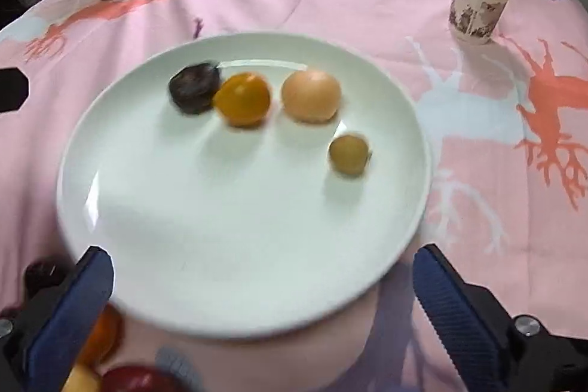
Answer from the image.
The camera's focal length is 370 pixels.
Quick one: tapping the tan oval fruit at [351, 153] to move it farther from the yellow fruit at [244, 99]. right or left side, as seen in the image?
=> Left
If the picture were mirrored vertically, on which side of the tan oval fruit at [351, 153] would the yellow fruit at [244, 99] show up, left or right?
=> Left
